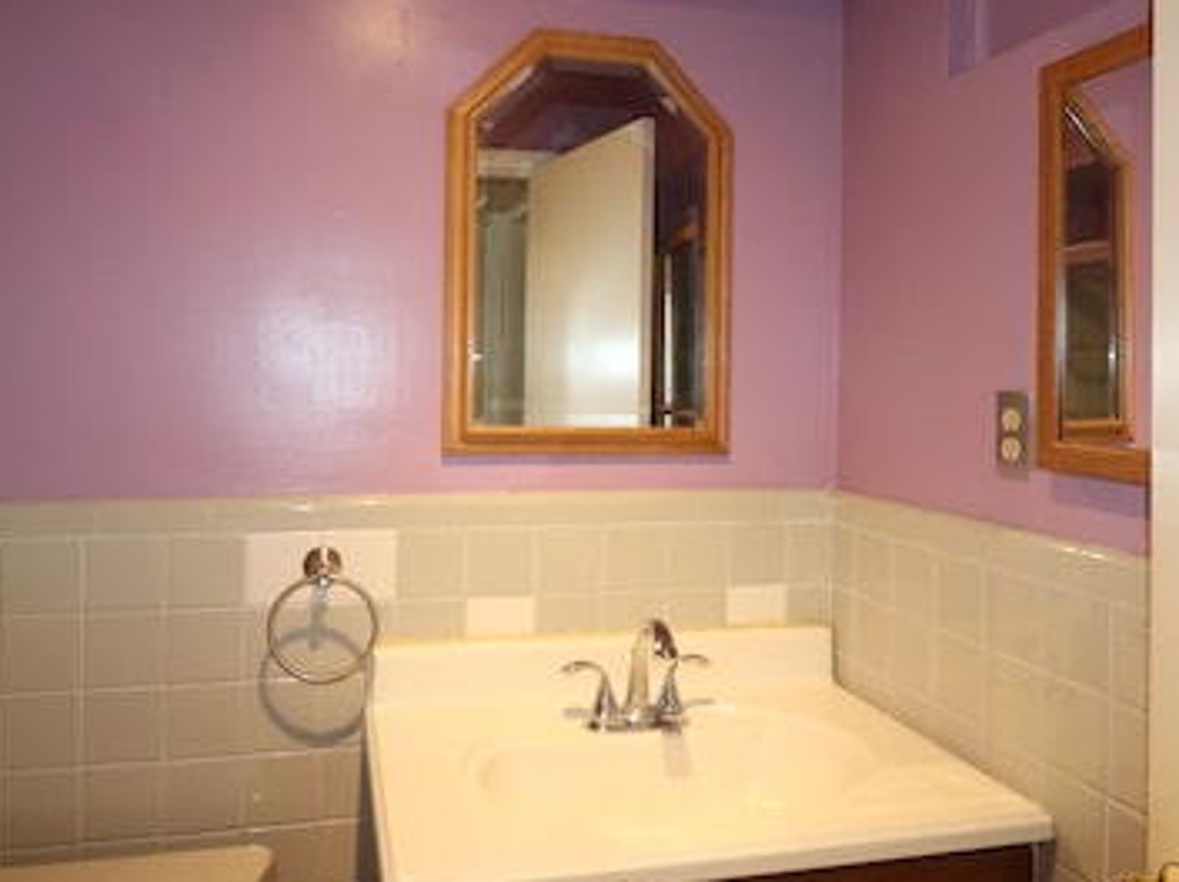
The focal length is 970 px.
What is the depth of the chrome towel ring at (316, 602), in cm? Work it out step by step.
Edge pixels: (321, 544), (321, 687)
Physical size ≈ 22.4 cm
Size in the image = 687 - 544 = 143 px
Distance = focal length * physical size / size in the image = 970 * 22.4 / 143 = 151.9 cm
